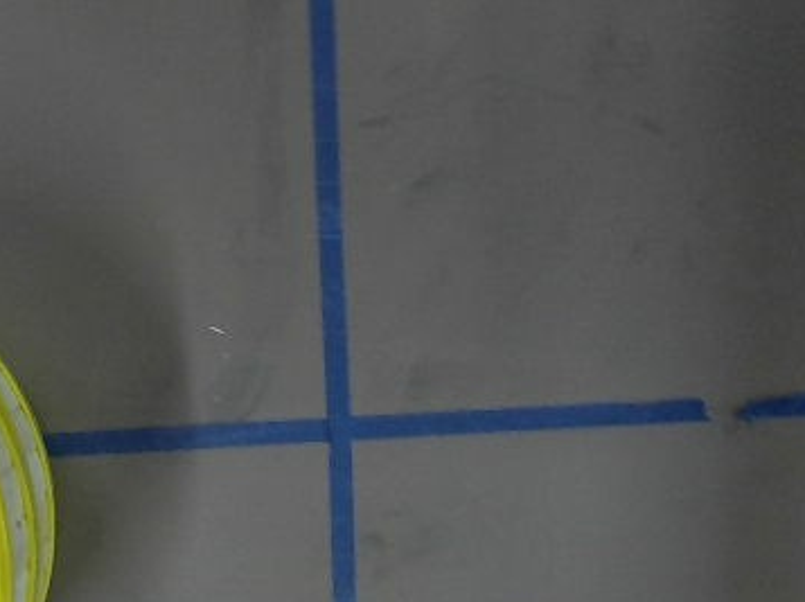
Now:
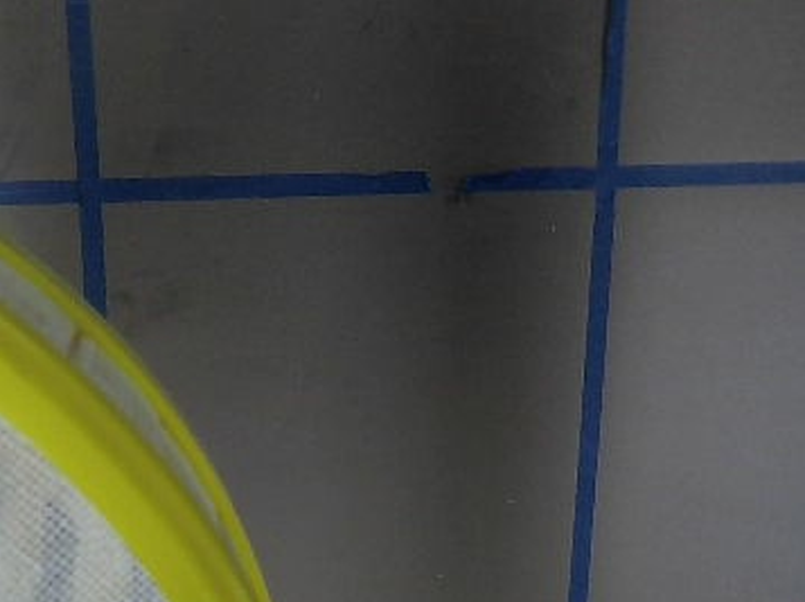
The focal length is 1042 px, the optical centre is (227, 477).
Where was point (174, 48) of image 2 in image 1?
[432, 280]
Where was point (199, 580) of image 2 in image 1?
moved
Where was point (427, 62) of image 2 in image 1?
[703, 285]
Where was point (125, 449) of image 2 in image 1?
moved
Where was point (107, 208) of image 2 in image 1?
[357, 446]
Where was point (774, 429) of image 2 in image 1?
out of view
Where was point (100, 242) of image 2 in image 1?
[348, 482]
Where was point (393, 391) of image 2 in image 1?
out of view
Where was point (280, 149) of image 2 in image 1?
[544, 381]
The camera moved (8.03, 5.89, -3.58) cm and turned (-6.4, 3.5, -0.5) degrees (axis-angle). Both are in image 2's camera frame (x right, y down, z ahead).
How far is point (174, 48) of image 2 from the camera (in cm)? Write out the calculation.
Match in image 1: (432, 280)
Lens distortion: small
Without the rotation = (432, 280) rotated by (6.4, -3.5, 0.5) degrees = (374, 161)
Parallax in x = 374 − 174 = 200 px
Pixels from centre = 374 − 227 = 147 px
Depth = (focal length × move right − pixels from centre × move ahead) ÷ parallax = (1042 × 8.03 − 147 × (-3.58)) ÷ 200 = (8367.26 − (-526.26)) ÷ 200 = 8893.52 ÷ 200 = 44.5 cm
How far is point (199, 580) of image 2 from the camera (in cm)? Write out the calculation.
Match in image 1: it moved, so can't triangulate
Depth by eye ≈ 12.1 cm
